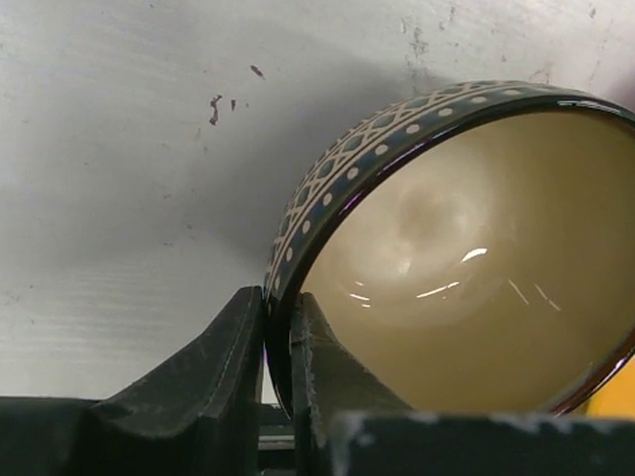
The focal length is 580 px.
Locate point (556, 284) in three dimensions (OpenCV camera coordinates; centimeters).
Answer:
(7.2, 1.4, 17.8)

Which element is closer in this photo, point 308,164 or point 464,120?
point 464,120

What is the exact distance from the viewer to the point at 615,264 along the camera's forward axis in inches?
6.54

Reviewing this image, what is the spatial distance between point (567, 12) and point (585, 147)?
0.073 m

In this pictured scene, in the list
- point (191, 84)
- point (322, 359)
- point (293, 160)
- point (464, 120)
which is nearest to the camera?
point (322, 359)

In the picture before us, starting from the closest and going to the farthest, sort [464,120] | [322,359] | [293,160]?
[322,359] < [464,120] < [293,160]

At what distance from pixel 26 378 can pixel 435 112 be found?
0.152 meters

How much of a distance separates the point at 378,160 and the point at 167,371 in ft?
0.188

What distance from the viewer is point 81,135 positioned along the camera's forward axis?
0.155m

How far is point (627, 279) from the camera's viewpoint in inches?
6.52

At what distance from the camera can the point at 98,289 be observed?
0.179 m

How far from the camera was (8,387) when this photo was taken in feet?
0.602

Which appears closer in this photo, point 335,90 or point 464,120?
point 464,120

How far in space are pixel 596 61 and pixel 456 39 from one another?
6.1cm

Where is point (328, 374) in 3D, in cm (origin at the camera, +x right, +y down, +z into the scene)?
(0.2, 2.1, 8.9)

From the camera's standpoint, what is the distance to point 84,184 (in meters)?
0.161

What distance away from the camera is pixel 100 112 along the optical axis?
154mm

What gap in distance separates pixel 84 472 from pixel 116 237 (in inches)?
5.81

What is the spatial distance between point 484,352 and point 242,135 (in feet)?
0.331

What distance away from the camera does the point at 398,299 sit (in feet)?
0.625

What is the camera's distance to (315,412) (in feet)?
0.242

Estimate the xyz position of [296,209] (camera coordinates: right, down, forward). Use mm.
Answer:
(-5, -7, 133)

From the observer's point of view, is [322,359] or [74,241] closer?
[322,359]
